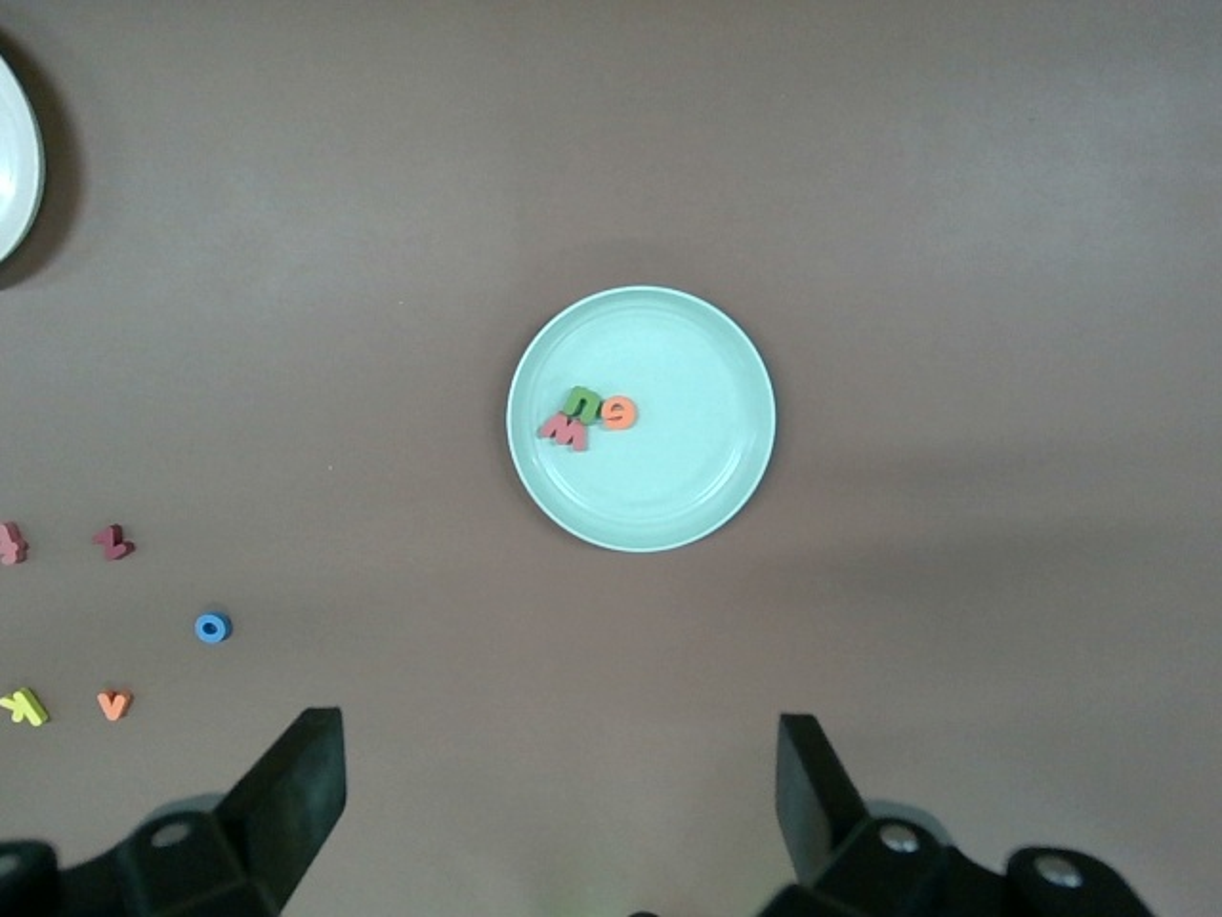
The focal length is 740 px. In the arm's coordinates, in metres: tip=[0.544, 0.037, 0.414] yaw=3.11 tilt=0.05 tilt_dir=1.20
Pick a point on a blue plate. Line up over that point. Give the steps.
Blue plate: at (655, 486)
Where the gripper would land: (606, 449)
Error right in the picture ≈ 0.038 m
Error up in the picture ≈ -0.030 m
Picture right, in the arm's axes = (cos(yaw), sin(yaw)) = (cos(3.11), sin(3.11)) = (-1.000, 0.032)
Picture up, in the arm's axes = (-sin(yaw), cos(yaw)) = (-0.032, -1.000)
Move = error right × picture right + error up × picture up = 0.038 × (-1.000, 0.032) + (-0.030) × (-0.032, -1.000) = (-0.037, 0.031) m
New position = tip + move = (0.544, 0.037) + (-0.037, 0.031) = (0.507, 0.068) m
Length of the move = √((-0.037)² + 0.031²) = 0.048 m
Already lined up (within 0.02 m)? 0.048 ≥ 0.02, so no
